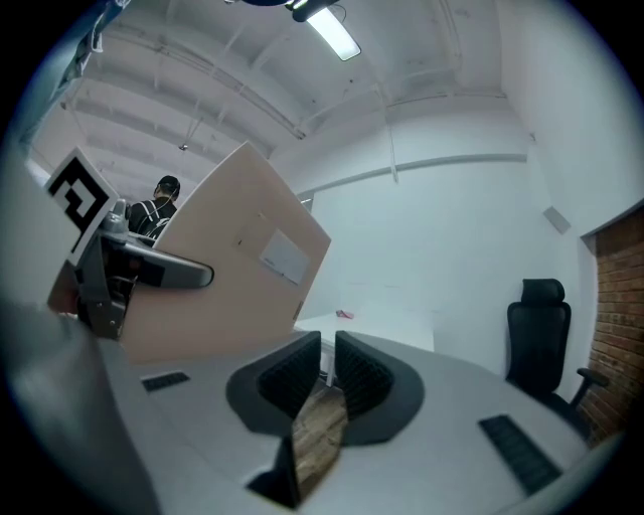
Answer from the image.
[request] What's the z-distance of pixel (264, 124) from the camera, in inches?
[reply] About 89.1 inches from the camera.
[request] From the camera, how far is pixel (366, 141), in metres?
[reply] Somewhere near 1.503 metres.
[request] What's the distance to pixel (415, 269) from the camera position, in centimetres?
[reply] About 105.7 centimetres.
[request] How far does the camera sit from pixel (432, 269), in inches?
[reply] It's 38.6 inches away.
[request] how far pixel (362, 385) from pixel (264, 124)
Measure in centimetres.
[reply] ~360.3 centimetres
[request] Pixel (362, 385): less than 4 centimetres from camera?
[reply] No
